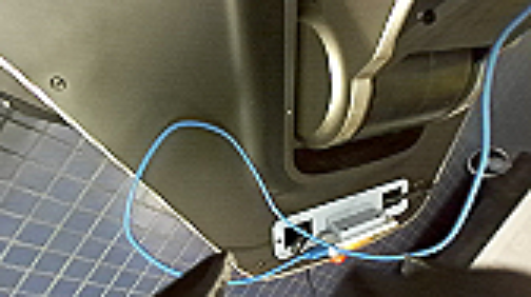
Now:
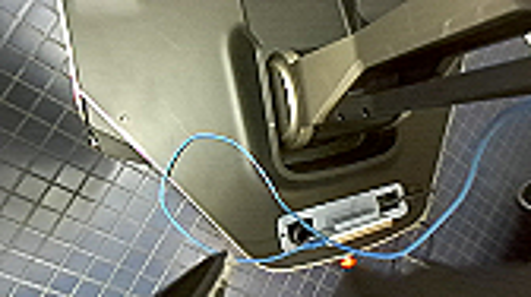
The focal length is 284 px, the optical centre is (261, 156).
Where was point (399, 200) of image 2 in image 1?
[403, 197]
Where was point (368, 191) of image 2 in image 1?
[374, 188]
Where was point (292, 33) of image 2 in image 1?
out of view
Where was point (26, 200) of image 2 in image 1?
out of view
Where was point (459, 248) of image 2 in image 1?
hidden
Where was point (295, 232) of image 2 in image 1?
[293, 238]
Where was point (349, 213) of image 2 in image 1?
[351, 213]
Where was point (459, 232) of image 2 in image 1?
hidden
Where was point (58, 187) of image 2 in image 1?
out of view
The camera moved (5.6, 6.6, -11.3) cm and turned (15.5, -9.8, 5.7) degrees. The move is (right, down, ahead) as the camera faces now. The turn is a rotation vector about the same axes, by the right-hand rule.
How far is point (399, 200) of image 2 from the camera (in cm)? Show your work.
Same point in image 1: (403, 197)
Lens distortion: small
With the camera's turn undone = (403, 197) rotated by (-15.5, 9.8, -5.7) degrees = (494, 270)
Parallax in x = 494 - 399 = 95 px
Pixels from centre = 494 - 261 = 233 px
Depth = (focal length * move right - pixels from centre * move ahead) / parallax = (284 * 5.6 - 233 * (-11.3)) / 95 = (1590.4 - (-2632.9)) / 95 = 4223.3 / 95 = 44.5 cm
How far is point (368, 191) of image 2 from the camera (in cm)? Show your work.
Same point in image 1: (374, 188)
Lens distortion: small
With the camera's turn undone = (374, 188) rotated by (-15.5, 9.8, -5.7) degrees = (453, 261)
Parallax in x = 453 - 368 = 85 px
Pixels from centre = 453 - 261 = 192 px
Depth = (focal length * move right - pixels from centre * move ahead) / parallax = (284 * 5.6 - 192 * (-11.3)) / 85 = (1590.4 - (-2169.6)) / 85 = 3760 / 85 = 44.2 cm
